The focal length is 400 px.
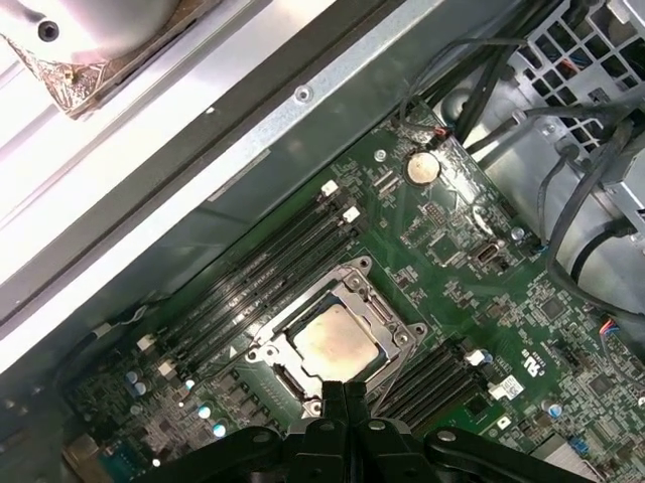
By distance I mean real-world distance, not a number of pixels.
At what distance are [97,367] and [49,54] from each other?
215 mm

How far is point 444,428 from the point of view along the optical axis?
0.360 ft

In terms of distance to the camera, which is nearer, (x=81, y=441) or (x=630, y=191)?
(x=630, y=191)

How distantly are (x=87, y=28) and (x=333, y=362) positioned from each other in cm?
27.2

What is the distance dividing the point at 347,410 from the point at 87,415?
21.2 centimetres

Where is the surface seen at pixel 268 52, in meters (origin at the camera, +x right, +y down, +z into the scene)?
(-0.037, -0.137, 0.282)

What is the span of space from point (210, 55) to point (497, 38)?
19.0 centimetres

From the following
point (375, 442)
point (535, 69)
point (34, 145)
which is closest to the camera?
point (375, 442)

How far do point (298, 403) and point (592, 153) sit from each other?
24.9cm

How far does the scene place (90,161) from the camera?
0.935 feet

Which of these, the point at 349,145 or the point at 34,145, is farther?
the point at 34,145

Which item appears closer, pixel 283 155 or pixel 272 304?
pixel 283 155

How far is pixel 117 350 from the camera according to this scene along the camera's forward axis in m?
0.260

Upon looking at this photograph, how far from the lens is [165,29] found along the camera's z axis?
0.273m

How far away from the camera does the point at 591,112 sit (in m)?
0.229

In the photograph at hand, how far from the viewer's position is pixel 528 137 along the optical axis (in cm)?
26.8

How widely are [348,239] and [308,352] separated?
2.94 inches

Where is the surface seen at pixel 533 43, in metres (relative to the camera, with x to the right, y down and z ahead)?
(0.126, -0.120, 0.234)

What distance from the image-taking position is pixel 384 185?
25.6cm

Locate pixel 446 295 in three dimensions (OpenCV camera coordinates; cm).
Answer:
(8.1, 3.2, 25.6)

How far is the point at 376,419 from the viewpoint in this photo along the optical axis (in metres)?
0.119

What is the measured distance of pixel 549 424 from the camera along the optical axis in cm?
25.4

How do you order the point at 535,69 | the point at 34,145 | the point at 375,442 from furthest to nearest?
the point at 34,145 → the point at 535,69 → the point at 375,442
